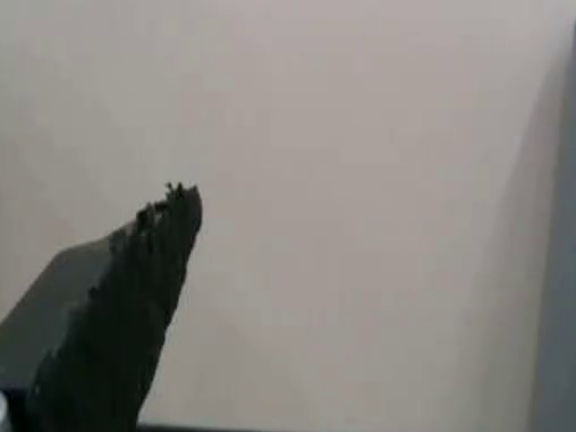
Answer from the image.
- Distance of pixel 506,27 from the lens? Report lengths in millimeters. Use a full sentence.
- From where the picture was taken, pixel 506,27 is about 766 millimeters away.
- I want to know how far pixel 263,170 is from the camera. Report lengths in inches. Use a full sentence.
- Pixel 263,170 sits 32.4 inches from the camera.
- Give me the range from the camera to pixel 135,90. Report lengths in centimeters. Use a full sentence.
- Pixel 135,90 appears at a camera distance of 82.2 centimeters.
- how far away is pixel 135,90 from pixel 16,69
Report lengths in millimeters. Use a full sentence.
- The distance from pixel 16,69 to pixel 135,90 is 160 millimeters.
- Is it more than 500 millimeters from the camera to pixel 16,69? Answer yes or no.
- Yes
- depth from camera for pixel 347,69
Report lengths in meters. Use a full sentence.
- In camera coordinates, pixel 347,69 has a depth of 0.795 meters.
